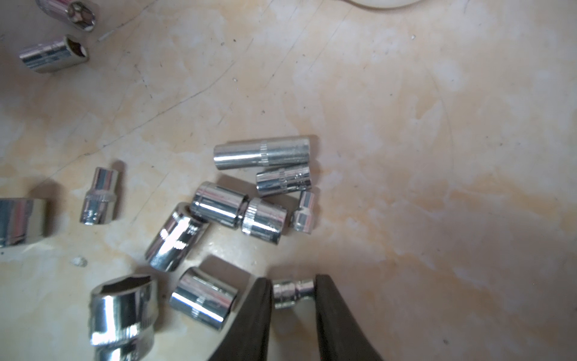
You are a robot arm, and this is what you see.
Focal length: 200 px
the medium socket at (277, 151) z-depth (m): 0.096
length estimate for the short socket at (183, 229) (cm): 2.8
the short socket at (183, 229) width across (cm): 1.6
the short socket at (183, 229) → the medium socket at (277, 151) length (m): 0.054
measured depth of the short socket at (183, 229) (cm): 9.0
